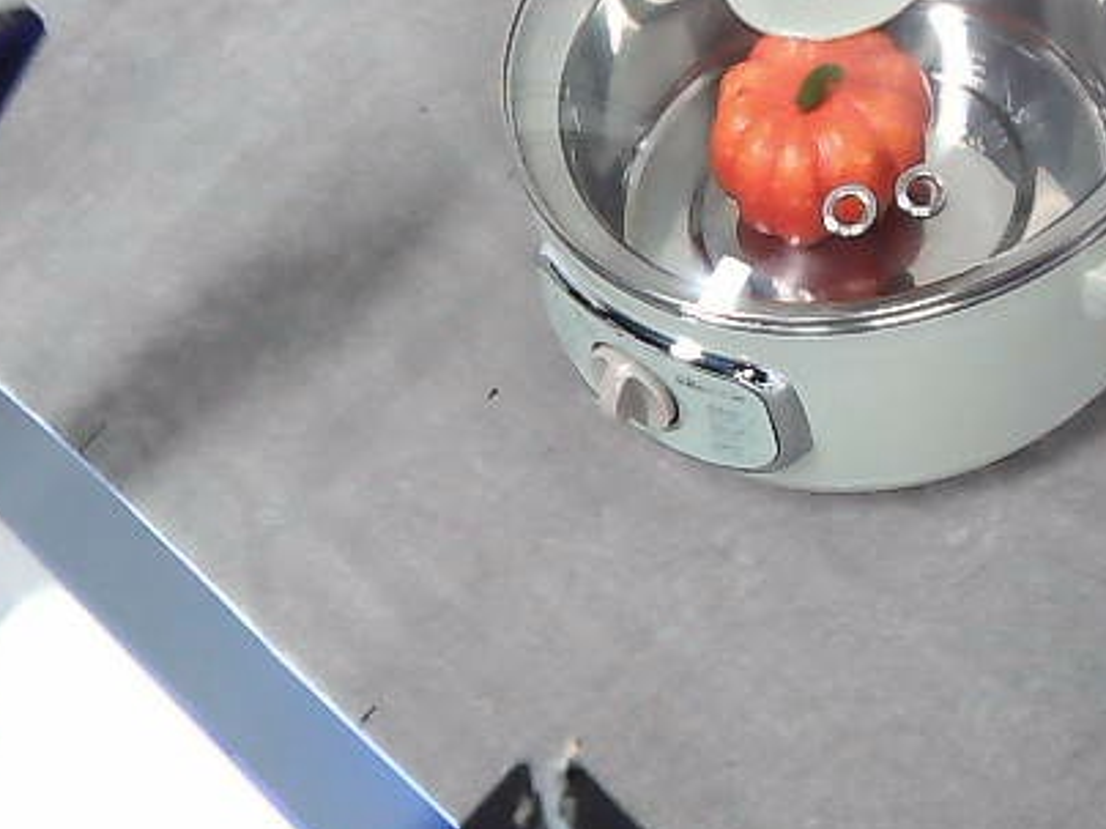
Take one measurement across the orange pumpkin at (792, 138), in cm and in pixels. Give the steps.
Physical span ≈ 7.7 cm
Endpoints: (712, 143), (926, 132)
Span in pixels = √((926 - 712)² + (143 - 132)²) = 214 px
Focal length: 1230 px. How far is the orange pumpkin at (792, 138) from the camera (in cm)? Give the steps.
Depth = focal length × physical span / span in pixels = 1230 × 7.7 / 214 = 44.3 cm
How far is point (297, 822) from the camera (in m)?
0.520
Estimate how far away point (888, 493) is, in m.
0.496
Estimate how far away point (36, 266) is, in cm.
67.4
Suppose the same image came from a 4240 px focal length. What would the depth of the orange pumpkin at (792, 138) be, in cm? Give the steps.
Depth = focal length × physical span / span in pixels = 4240 × 7.7 / 214 = 152.6 cm
